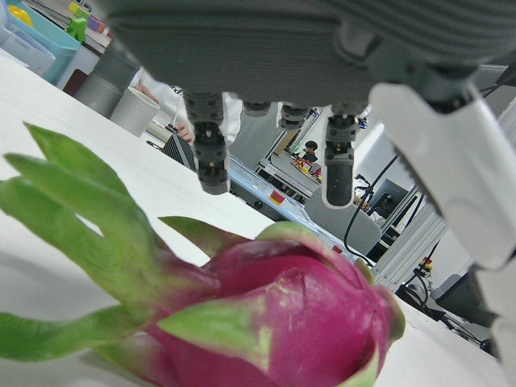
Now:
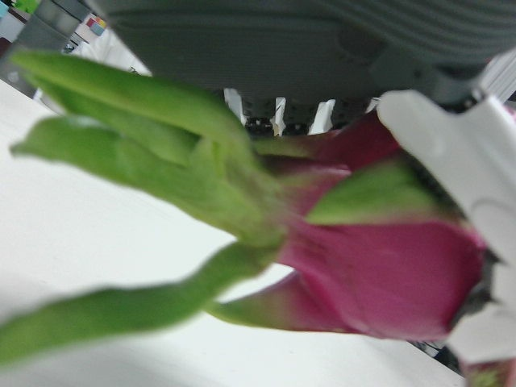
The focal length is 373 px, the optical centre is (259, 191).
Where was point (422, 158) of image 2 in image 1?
moved
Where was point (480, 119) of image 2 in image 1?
moved
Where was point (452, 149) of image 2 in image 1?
moved
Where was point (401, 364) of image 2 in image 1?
[464, 359]
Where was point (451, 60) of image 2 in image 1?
on the gripper
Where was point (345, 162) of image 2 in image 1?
moved
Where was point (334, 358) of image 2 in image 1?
[417, 356]
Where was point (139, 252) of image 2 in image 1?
hidden
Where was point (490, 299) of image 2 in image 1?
out of view
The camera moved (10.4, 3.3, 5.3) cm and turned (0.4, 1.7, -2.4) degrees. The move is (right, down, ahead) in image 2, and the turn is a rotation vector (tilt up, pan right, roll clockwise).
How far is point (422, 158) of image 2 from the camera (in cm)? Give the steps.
Match in image 1: it moved, so can't triangulate
Depth ≈ 7.8 cm
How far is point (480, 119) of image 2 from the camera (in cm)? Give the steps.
Match in image 1: it moved, so can't triangulate
Depth ≈ 6.9 cm
